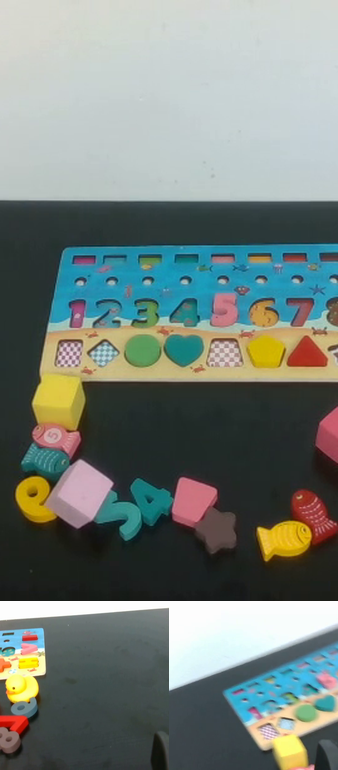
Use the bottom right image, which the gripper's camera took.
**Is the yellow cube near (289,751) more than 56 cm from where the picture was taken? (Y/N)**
N

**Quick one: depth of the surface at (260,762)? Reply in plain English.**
Roughly 42.7 cm.

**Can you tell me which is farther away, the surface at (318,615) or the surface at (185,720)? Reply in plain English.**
The surface at (318,615) is deeper.

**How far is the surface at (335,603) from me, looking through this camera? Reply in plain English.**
About 71.1 cm from the camera.

